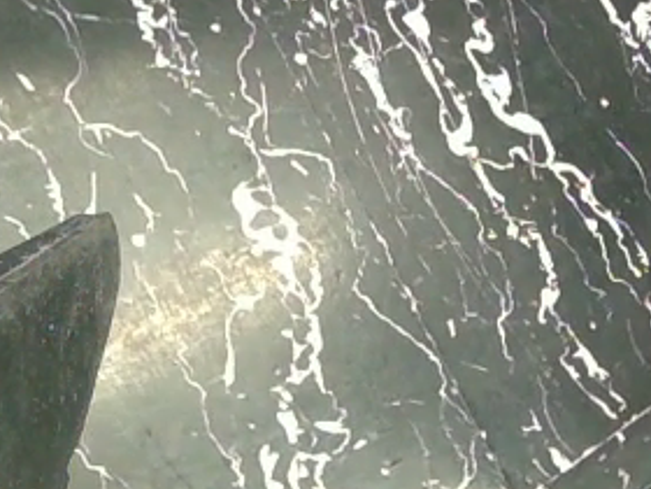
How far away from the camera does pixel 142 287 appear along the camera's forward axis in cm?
43.5

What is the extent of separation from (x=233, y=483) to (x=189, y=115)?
178 mm

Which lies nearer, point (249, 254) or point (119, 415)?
point (119, 415)

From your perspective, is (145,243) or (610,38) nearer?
(145,243)

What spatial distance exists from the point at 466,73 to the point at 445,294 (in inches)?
5.37

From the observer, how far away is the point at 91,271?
0.142 metres

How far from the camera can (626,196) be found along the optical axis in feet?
1.767

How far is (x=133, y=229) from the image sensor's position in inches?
17.38

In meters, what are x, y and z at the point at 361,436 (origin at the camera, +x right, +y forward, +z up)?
(0.018, 0.446, -0.090)

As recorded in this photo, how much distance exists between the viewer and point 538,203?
51.7 cm

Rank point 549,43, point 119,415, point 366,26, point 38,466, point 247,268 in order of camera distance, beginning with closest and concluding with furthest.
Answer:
point 38,466, point 119,415, point 247,268, point 366,26, point 549,43

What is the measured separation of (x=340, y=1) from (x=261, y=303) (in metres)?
0.185

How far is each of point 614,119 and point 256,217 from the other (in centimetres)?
24.2

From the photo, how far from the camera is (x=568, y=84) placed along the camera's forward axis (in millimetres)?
551

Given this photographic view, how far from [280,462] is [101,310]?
0.968 ft

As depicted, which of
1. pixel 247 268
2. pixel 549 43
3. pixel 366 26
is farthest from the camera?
pixel 549 43

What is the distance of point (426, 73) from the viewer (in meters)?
0.520

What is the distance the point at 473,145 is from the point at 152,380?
0.717 ft

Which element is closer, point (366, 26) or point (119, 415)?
point (119, 415)

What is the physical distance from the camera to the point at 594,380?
1.619 feet

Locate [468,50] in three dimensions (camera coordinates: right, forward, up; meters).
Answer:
(0.086, 0.535, 0.116)

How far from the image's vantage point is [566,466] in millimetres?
473

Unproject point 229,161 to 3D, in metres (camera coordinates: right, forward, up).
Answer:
(-0.048, 0.466, 0.042)
